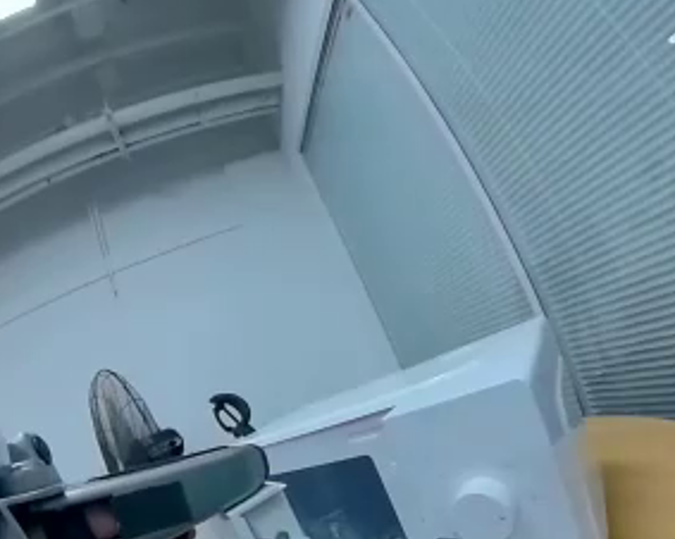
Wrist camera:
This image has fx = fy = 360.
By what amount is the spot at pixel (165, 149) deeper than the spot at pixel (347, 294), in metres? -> 0.34
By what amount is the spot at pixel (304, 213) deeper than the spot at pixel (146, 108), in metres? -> 0.51
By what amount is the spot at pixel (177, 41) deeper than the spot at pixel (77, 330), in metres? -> 0.42
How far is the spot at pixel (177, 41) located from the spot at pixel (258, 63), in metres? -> 0.59
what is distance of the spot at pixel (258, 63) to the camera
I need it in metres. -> 2.35
